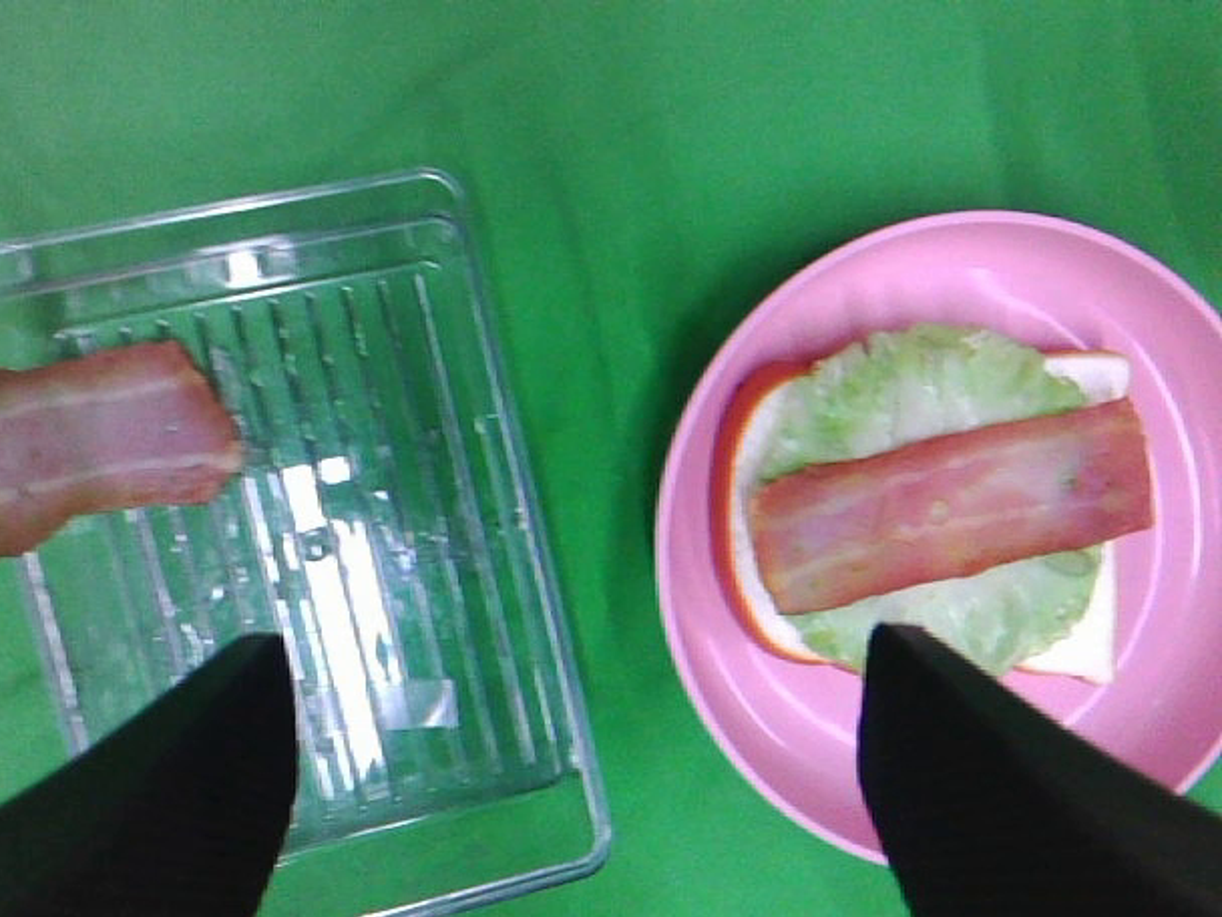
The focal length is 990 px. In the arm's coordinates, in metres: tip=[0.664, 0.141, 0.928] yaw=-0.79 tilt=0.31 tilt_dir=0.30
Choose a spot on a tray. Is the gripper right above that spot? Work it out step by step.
Tray: at (374, 533)
Spot straight below the gripper: (472, 481)
Error right in the picture ≈ -0.030 m
Error up in the picture ≈ -0.016 m
Picture right, in the arm's axes = (cos(yaw), sin(yaw)) = (cos(-0.79), sin(-0.79)) = (0.704, -0.710)
Picture up, in the arm's axes = (-sin(yaw), cos(yaw)) = (0.710, 0.704)
Move = error right · picture right + error up · picture up = -0.030 · (0.704, -0.710) + (-0.016) · (0.710, 0.704) = (-0.032, 0.010) m
Target = tip + move = (0.664, 0.141) + (-0.032, 0.010) = (0.632, 0.151) m
Length of the move = √((-0.032)² + 0.010²) = 0.034 m
Lined up (within 0.02 m)? 0.034 ≥ 0.02, so no
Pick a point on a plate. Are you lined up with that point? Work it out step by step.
Plate: at (1054, 282)
Spot straight below the gripper: (472, 481)
Error right in the picture ≈ 0.185 m
Error up in the picture ≈ 0.067 m
Picture right, in the arm's axes = (cos(yaw), sin(yaw)) = (cos(-0.79), sin(-0.79)) = (0.704, -0.710)
Picture up, in the arm's axes = (-sin(yaw), cos(yaw)) = (0.710, 0.704)
Move = error right · picture right + error up · picture up = 0.185 · (0.704, -0.710) + 0.067 · (0.710, 0.704) = (0.178, -0.084) m
Target = tip + move = (0.664, 0.141) + (0.178, -0.084) = (0.842, 0.057) m
Length of the move = √(0.178² + (-0.084)²) = 0.197 m
Lined up (within 0.02 m)? 0.197 ≥ 0.02, so no
